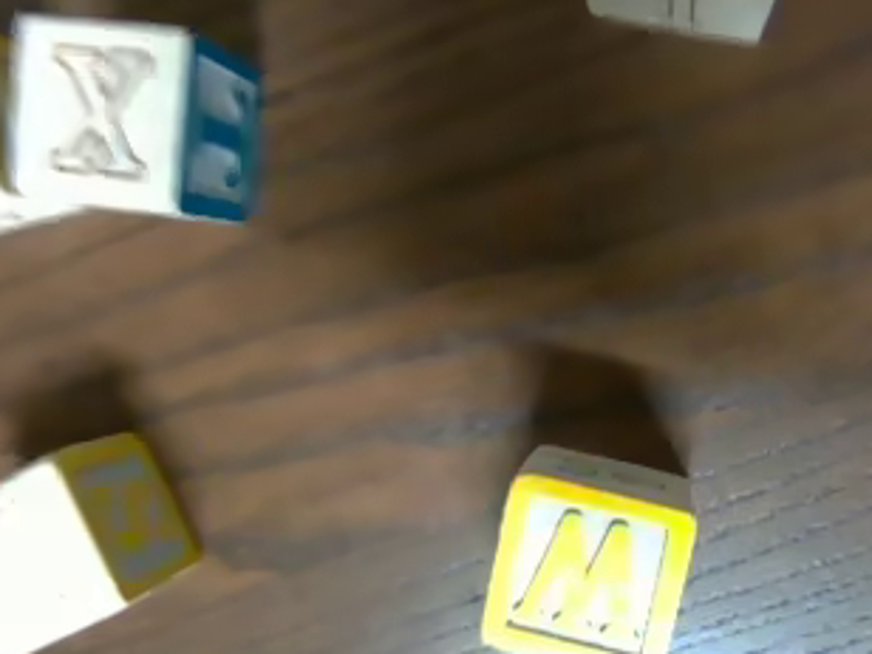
1. Suppose the pale yellow block seen at (598, 525) is to be moved into the blue-faced cube seen at (137, 97)'s column of the photo. Is the needed shift toward the right?
No.
2. One person says the blue-faced cube seen at (137, 97) is left of the pale yellow block seen at (598, 525) in the camera view; another says right. Which word did the correct person use: left or right?
Left.
